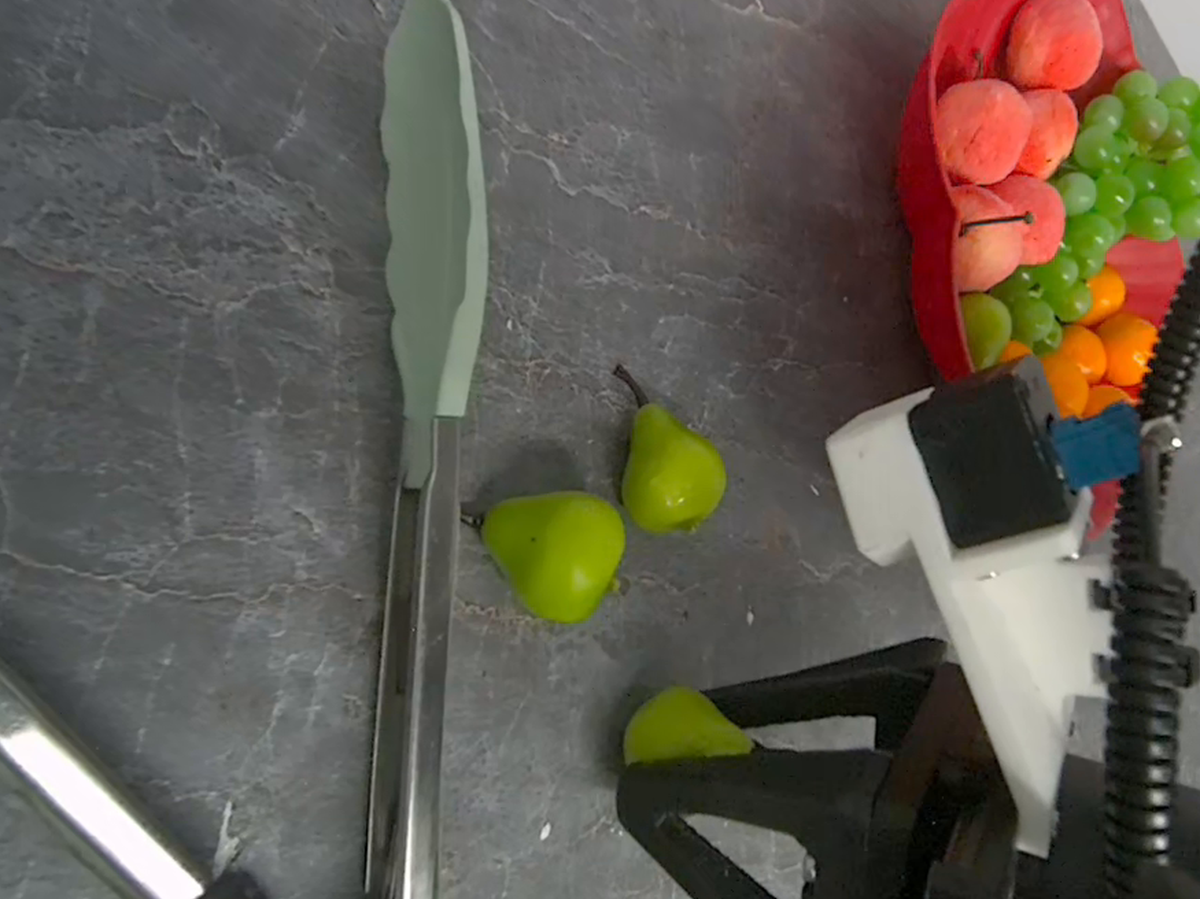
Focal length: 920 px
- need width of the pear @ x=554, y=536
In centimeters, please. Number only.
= 3.0
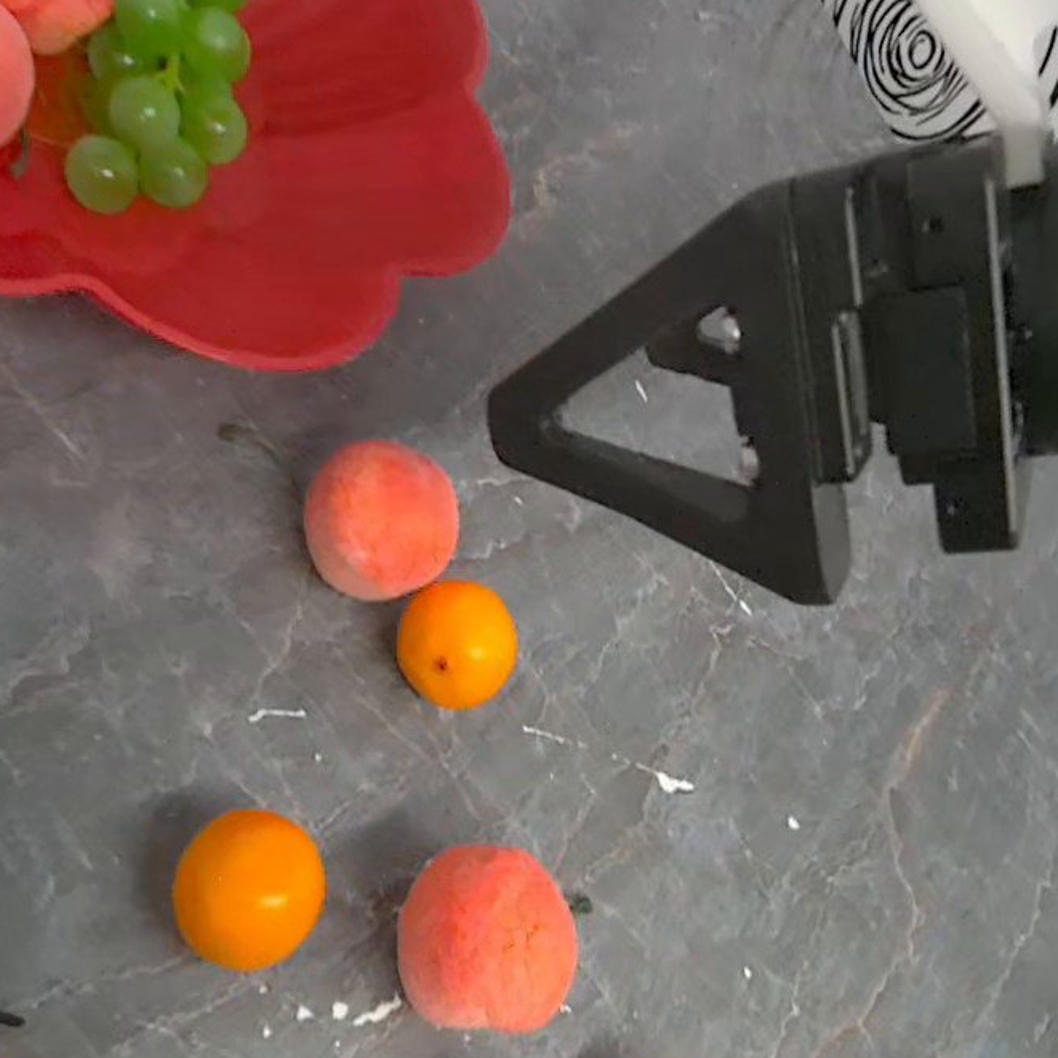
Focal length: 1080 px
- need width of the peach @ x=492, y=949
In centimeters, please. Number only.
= 4.1
